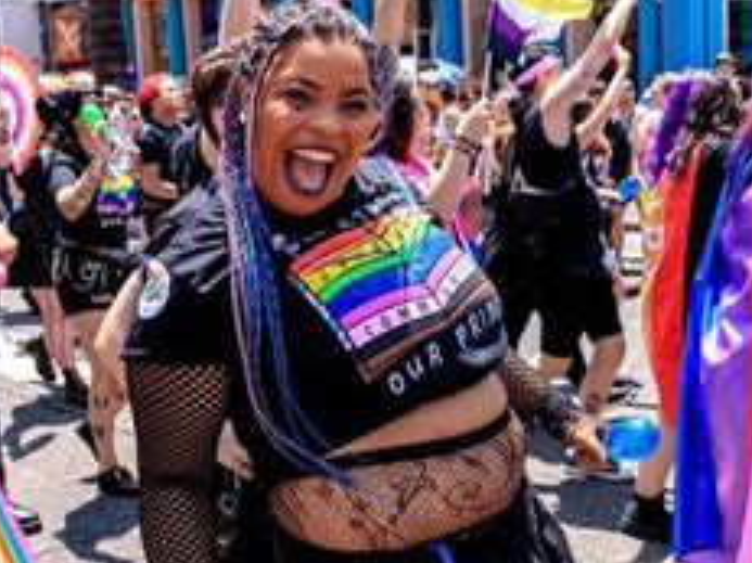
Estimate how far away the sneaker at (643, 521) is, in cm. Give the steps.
Edges: (622, 519), (672, 519)
Real span across the line of sight ≈ 19.6 cm
Span in the image = 672 − 622 = 50 px
Focal length ≈ 1150 px
Depth = focal length × real span ÷ span in the image = 1150 × 19.6 ÷ 50 = 450.8 cm
